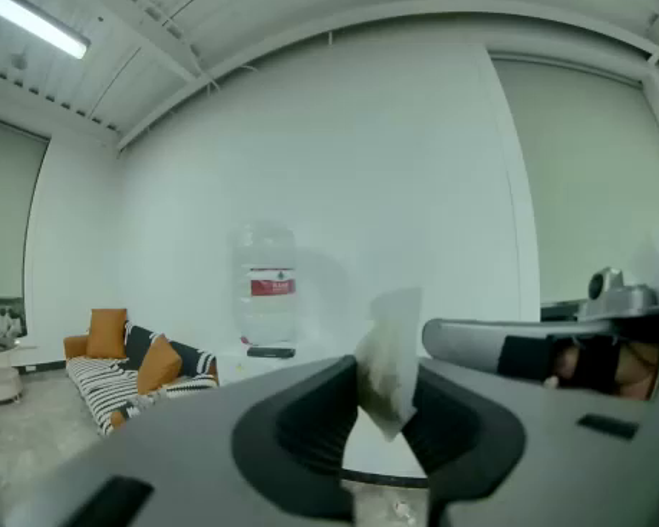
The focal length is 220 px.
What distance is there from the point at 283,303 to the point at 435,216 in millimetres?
705

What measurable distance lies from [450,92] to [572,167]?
0.776 meters

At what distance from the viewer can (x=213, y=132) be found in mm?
1476

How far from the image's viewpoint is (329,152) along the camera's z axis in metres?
1.037

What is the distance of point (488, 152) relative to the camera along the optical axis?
2.374 feet

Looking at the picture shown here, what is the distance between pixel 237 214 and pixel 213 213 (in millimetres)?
237

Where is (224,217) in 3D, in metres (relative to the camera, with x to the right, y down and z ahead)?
(-0.649, -0.272, 1.305)

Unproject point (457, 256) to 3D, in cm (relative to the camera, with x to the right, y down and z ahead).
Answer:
(50.7, -2.5, 76.8)

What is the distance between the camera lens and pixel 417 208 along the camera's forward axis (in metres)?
0.844

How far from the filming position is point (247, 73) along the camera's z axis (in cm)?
141.9

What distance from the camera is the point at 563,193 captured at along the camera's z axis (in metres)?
0.652

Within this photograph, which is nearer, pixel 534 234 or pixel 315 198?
pixel 534 234

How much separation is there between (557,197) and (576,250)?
287 mm

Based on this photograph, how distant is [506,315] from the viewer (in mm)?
672

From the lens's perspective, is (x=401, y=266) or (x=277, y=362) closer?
(x=277, y=362)

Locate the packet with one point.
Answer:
(388, 358)

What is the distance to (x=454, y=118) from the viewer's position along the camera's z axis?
79.0 centimetres
